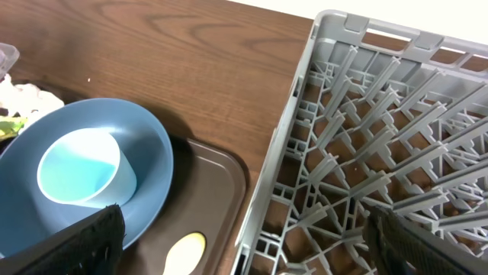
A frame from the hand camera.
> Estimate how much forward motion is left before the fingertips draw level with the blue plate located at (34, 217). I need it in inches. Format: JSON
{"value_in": 5.8}
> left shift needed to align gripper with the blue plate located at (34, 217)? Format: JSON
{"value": true}
